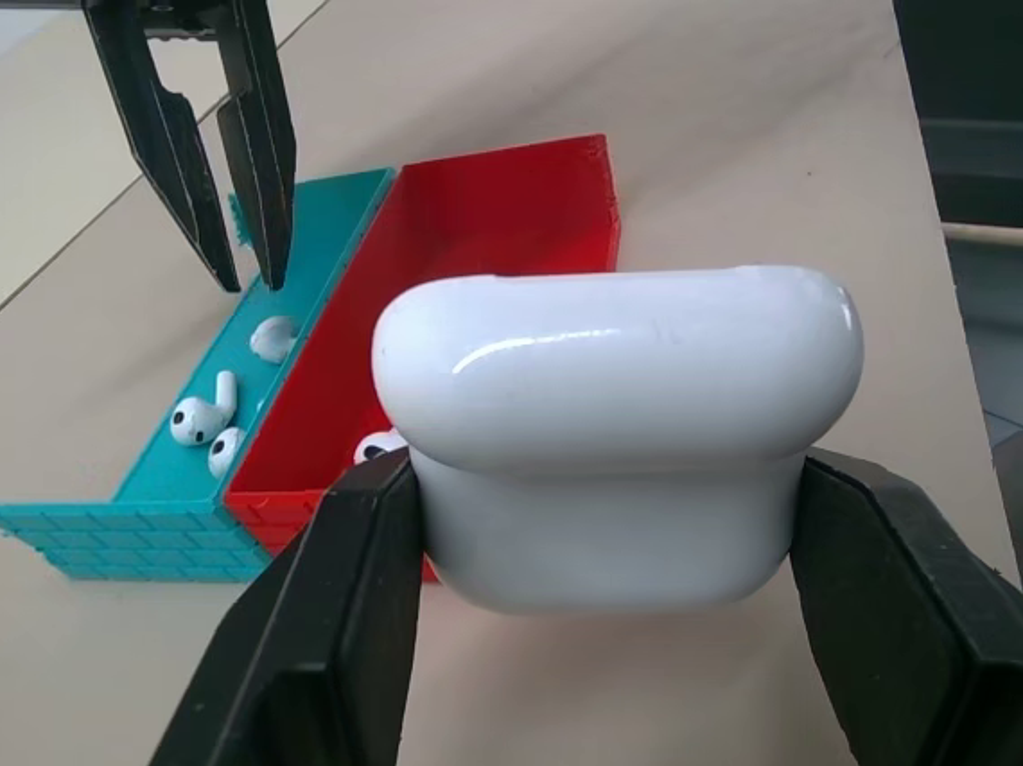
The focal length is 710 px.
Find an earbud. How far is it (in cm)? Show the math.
Pixel: (198, 420)
Edges: (174, 436), (236, 390)
Size in pixels = √((236 - 174)² + (436 - 390)²) = 77 px
Physical size ≈ 2.2 cm
Depth = focal length · physical size / size in pixels = 710 · 2.2 / 77 = 20.3 cm
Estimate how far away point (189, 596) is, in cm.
17.2
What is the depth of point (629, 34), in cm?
34.5
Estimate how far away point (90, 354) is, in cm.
26.0
